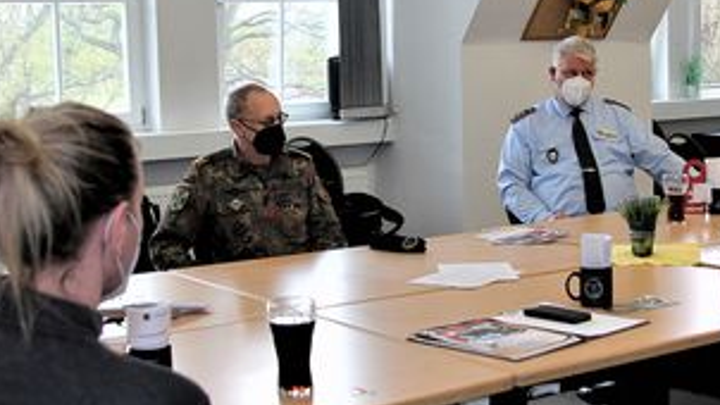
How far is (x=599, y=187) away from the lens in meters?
4.70

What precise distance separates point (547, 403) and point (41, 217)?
320 cm

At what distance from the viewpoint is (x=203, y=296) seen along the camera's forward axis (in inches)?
120

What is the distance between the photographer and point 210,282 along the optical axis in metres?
3.25

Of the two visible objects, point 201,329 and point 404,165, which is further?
point 404,165

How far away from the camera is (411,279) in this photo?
3.18m

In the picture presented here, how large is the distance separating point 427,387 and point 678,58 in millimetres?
6230

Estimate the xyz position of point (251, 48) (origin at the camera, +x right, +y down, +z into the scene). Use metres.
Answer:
(-0.53, -0.75, 6.35)

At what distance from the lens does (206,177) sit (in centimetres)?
399

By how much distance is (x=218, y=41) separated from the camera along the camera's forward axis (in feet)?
20.2

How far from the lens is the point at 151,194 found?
19.1 feet

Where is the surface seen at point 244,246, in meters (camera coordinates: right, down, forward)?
(-0.36, 0.14, 4.00)

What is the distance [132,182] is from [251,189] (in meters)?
2.47

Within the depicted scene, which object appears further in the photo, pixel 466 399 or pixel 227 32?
pixel 227 32

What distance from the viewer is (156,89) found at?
5.96 meters

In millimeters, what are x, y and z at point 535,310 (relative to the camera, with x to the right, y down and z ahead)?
(362, 224, 2629)

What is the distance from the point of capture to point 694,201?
426 centimetres

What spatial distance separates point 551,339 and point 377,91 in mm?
4140

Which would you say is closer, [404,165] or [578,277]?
[578,277]

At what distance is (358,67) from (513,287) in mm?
3488

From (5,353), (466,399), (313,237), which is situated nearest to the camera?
(5,353)

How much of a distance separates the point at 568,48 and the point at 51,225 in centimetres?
350

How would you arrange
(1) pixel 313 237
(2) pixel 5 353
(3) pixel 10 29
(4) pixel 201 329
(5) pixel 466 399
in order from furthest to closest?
(3) pixel 10 29, (1) pixel 313 237, (4) pixel 201 329, (5) pixel 466 399, (2) pixel 5 353
